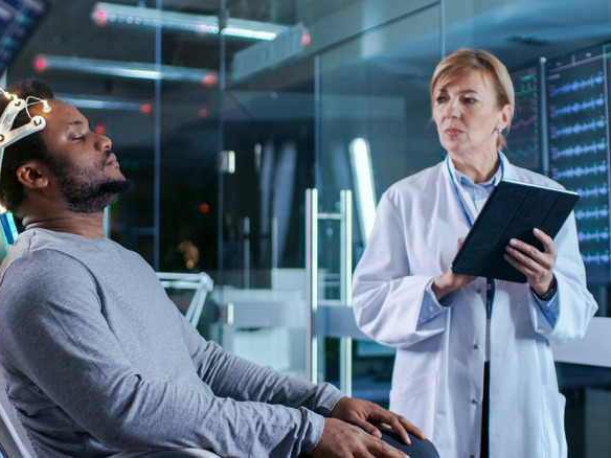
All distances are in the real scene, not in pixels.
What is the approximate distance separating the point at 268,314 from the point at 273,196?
0.65 m

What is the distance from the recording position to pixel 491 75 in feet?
6.69

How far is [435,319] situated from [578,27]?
1.07 m

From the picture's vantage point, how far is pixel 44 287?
46.1 inches

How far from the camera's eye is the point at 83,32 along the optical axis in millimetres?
4680

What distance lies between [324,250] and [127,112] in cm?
190

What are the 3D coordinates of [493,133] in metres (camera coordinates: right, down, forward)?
(0.53, -0.27, 2.03)

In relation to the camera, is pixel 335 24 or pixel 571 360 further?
pixel 335 24

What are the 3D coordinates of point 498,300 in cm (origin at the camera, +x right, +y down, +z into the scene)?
(49, 18, 182)

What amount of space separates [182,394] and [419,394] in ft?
2.97

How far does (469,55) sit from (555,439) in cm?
107

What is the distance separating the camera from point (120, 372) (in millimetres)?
1150

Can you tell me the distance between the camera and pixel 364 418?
55.4 inches

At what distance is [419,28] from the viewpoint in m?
2.91

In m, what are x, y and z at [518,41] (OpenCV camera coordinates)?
(0.71, -0.63, 2.41)

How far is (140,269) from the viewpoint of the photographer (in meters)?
1.48

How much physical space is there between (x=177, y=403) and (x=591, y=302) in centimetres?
121

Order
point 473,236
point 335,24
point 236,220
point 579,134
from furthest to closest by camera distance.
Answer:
point 236,220
point 335,24
point 579,134
point 473,236

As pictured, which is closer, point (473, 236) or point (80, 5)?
point (473, 236)

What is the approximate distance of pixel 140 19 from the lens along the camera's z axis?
4.60m

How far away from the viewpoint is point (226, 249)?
428cm

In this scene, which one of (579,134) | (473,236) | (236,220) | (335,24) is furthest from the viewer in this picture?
(236,220)
